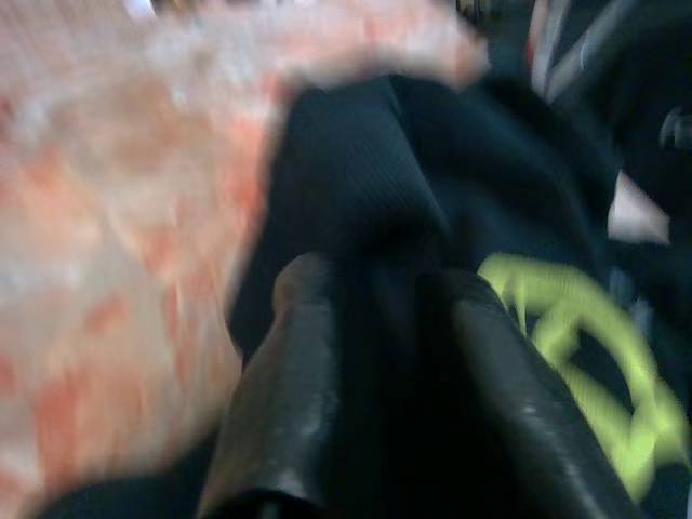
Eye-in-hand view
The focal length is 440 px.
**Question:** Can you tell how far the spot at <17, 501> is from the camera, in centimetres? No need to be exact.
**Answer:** 17 cm

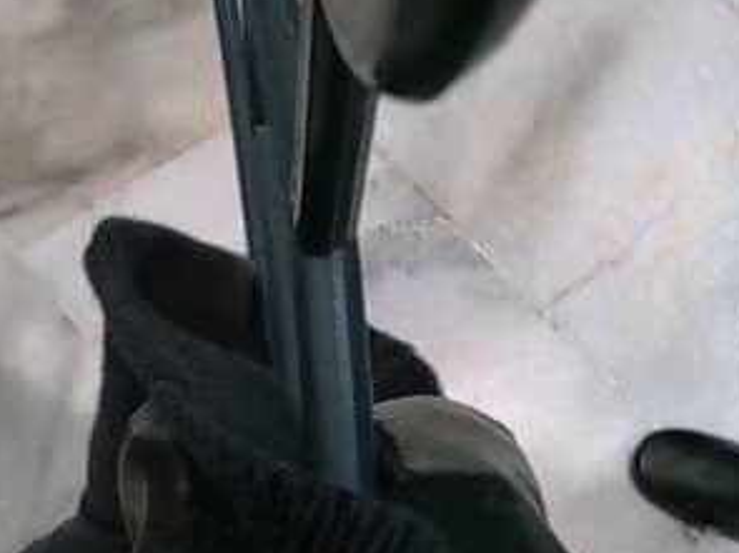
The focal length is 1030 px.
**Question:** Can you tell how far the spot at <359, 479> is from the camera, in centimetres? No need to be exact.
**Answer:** 7 cm

